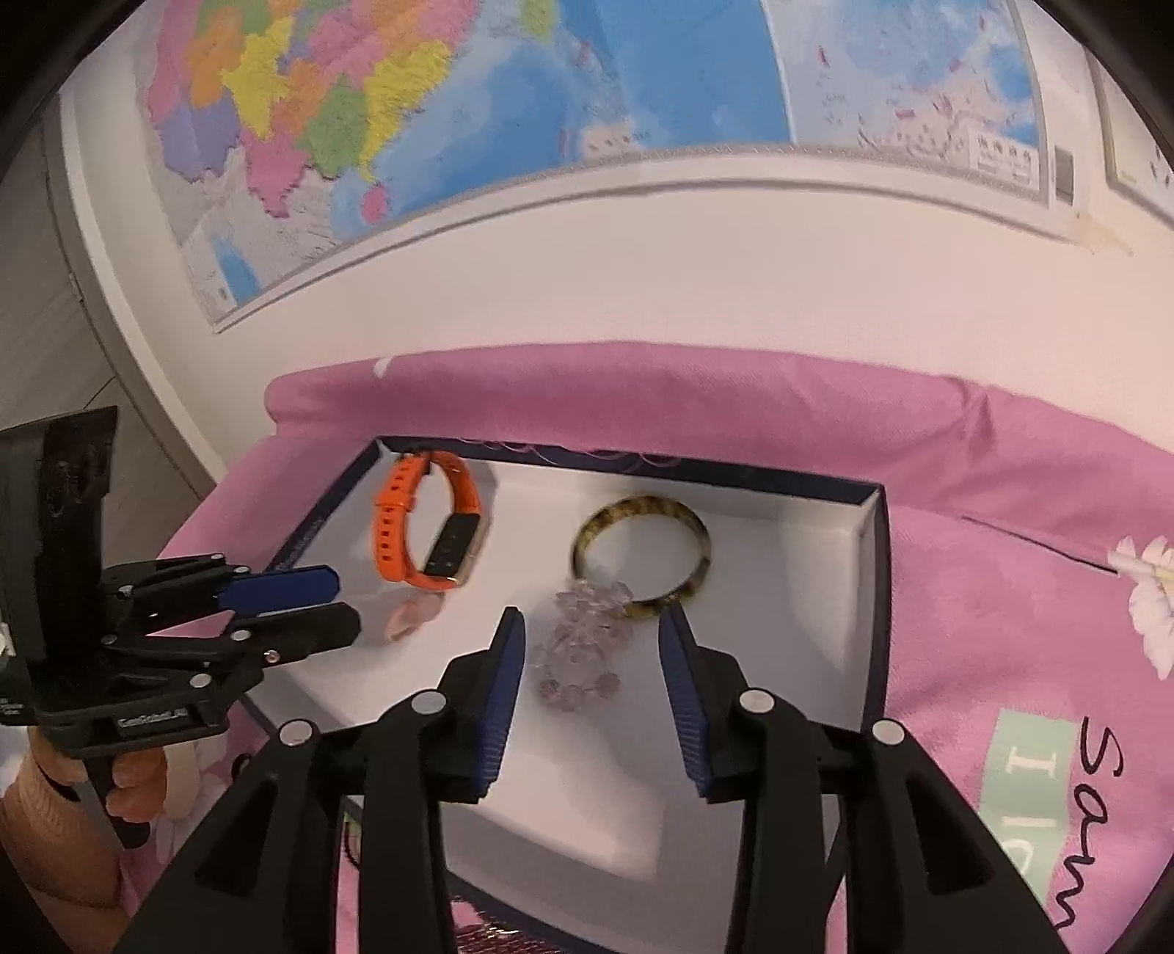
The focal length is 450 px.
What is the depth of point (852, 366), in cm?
20.1
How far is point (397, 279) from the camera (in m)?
0.298
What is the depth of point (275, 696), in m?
0.186
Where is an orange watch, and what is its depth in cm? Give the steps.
Position in the image: (454, 551)
Endpoints: (424, 589), (433, 450)
Apparent span = sqrt((433 - 424)^2 + (589 - 450)^2) = 139 px
Real span: about 6.3 cm
Distance from the camera = focal length * real span / apparent span = 450 * 6.3 / 139 = 20.4 cm
